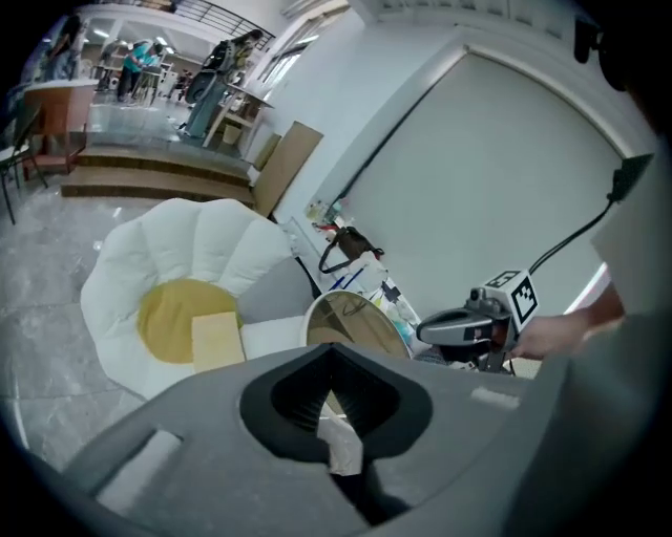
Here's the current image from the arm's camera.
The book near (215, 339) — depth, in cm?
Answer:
~41.6 centimetres
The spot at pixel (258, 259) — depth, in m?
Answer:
~0.655 metres
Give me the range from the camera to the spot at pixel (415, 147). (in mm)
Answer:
~948 millimetres
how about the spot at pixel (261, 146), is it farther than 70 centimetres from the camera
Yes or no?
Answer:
Yes
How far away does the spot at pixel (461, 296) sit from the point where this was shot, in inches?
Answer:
~32.0 inches
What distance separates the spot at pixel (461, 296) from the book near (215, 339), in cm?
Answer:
~122.5 centimetres
